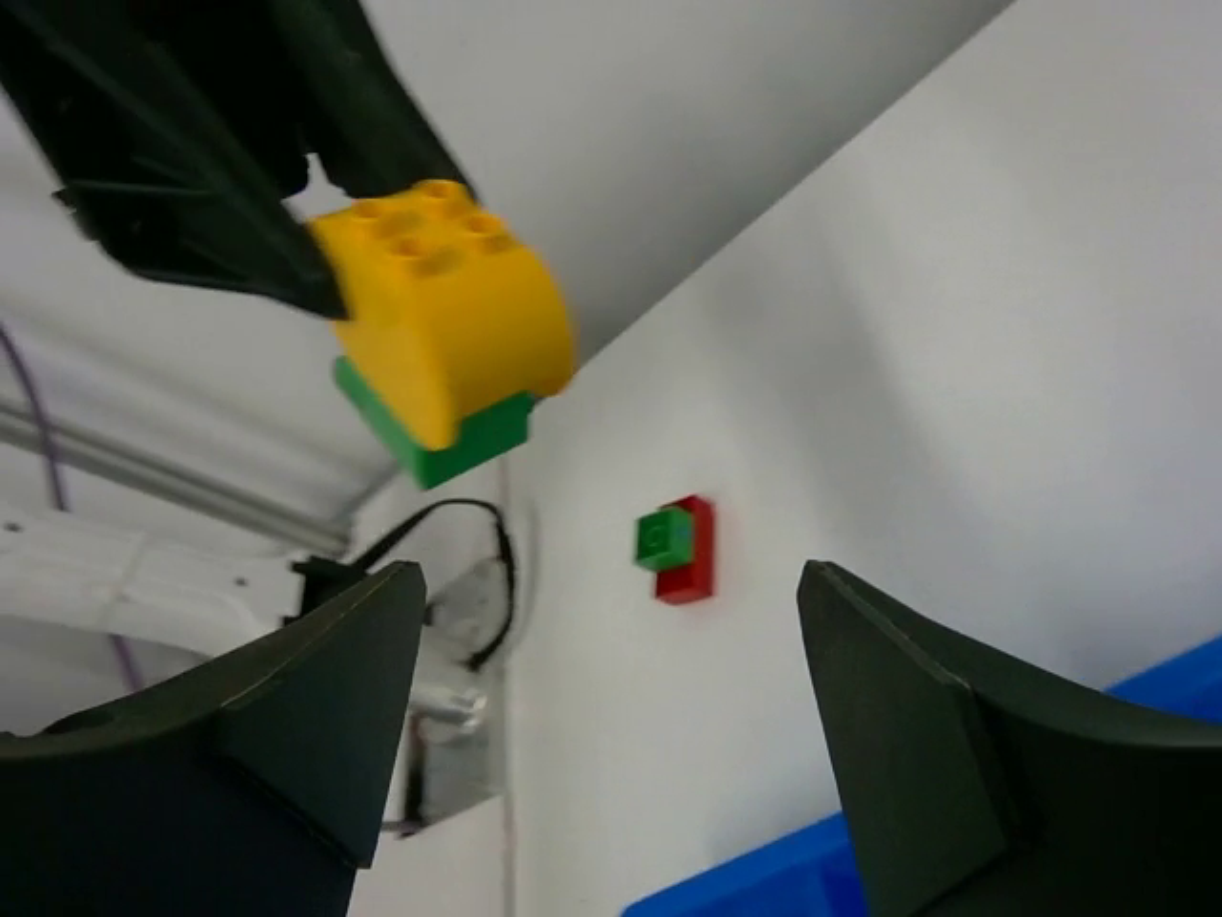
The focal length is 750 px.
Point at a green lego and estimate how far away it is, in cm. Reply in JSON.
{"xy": [663, 533], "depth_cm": 46.0}
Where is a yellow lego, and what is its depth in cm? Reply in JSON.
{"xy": [455, 329], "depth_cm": 14.5}
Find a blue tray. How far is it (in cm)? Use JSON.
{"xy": [804, 874], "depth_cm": 27.6}
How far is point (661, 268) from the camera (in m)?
0.733
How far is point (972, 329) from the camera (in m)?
0.407
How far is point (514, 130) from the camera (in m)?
0.614
